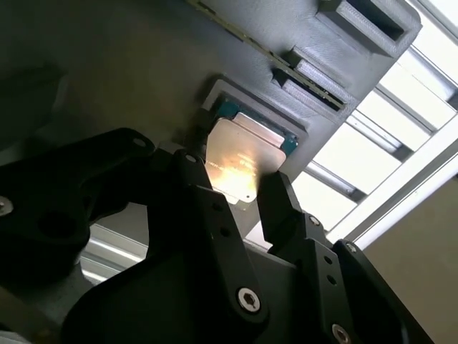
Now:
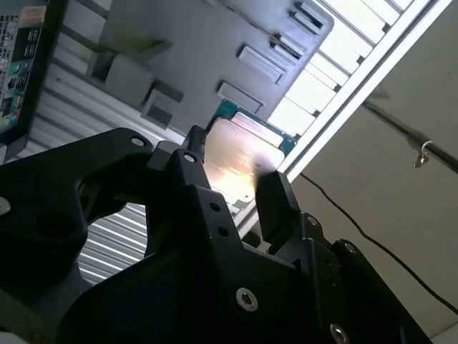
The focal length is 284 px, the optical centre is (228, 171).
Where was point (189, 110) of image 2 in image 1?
hidden
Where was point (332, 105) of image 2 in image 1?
[391, 184]
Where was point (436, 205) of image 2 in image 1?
out of view
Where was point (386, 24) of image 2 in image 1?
out of view
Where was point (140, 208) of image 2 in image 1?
hidden
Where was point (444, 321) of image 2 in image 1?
out of view
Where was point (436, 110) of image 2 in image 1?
out of view
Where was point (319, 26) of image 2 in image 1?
[396, 36]
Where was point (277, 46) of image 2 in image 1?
[290, 84]
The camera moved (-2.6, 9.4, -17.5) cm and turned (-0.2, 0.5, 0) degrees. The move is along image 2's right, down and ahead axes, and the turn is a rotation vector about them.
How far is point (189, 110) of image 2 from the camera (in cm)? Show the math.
In image 1: hidden, so can't triangulate
Depth by eye ≈ 36.1 cm
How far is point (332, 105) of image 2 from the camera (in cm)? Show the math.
In image 1: (391, 184)
Lens distortion: small
With the camera's turn undone = (391, 184) rotated by (0.2, -0.5, 0) degrees = (388, 183)
Shift in y = 183 − 105 = 78 px
Pixels from centre = 183 − 171 = 12 px
Depth = (focal length × move down − pixels from centre × move ahead) ÷ shift = (284 × 9.4 − 12 × (-17.5)) ÷ 78 = (2669.6 − (-210)) ÷ 78 = 2879.6 ÷ 78 = 36.9 cm
